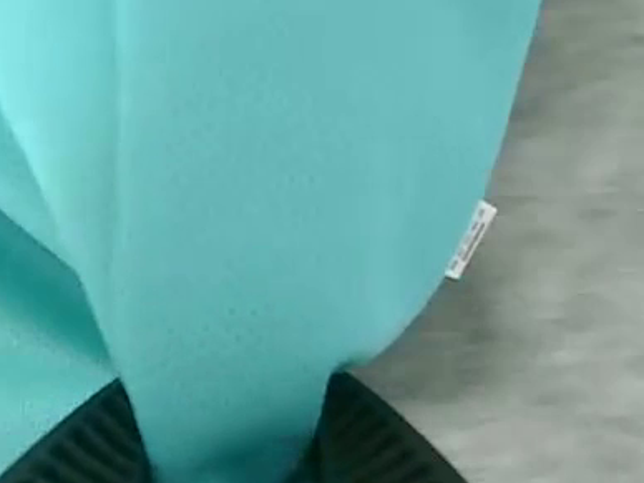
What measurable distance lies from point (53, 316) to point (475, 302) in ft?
0.296

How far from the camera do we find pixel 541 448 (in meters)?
0.181

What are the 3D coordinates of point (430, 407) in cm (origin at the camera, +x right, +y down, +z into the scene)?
(2.5, 3.9, 17.6)

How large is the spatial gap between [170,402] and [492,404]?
8.7 cm

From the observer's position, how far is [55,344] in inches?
5.59

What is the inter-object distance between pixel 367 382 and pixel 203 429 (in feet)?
0.197

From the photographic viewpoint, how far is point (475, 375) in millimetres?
175

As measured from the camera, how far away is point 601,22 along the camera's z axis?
153 millimetres

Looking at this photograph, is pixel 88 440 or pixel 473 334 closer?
pixel 88 440

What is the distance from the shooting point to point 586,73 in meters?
0.156

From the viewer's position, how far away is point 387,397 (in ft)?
0.566

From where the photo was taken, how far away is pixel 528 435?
7.09 inches

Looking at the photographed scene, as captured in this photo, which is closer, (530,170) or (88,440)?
(88,440)

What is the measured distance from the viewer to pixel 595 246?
0.167 meters

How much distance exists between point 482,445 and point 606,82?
87 millimetres

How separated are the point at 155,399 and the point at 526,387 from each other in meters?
0.094

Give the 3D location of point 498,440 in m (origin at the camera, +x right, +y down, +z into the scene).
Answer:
(0.042, 0.047, 0.180)

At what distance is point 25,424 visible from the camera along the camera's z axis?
14.7 cm

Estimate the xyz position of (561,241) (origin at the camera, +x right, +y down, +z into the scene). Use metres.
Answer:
(0.052, 0.000, 0.166)

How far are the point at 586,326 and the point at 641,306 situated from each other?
0.042 feet
